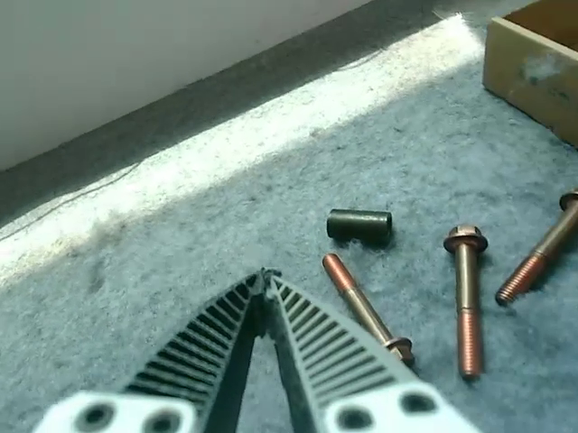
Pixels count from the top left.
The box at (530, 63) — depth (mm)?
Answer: 239 mm
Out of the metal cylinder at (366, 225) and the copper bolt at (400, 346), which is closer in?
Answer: the copper bolt
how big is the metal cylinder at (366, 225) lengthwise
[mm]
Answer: 36 mm
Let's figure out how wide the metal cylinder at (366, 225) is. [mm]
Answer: 16 mm
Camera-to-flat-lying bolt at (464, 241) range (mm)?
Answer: 202 mm
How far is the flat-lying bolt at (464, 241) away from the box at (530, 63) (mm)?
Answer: 121 mm
